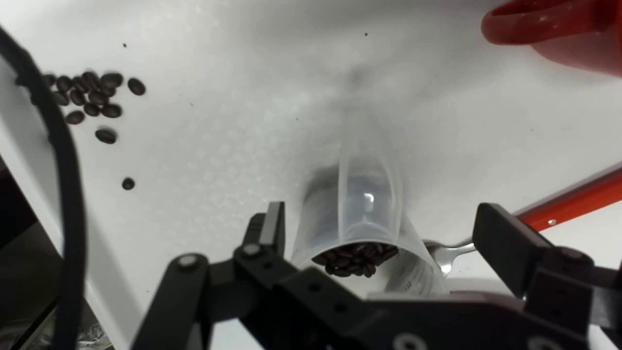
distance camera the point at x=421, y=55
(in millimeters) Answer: 209 millimeters
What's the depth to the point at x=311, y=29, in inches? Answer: 8.0 inches
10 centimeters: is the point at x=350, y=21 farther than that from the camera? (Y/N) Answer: Y
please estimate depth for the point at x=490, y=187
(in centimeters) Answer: 24.6 centimeters
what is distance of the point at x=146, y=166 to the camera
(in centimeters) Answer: 24.1 centimeters
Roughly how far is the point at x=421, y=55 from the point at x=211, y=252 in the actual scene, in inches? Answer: 7.9 inches
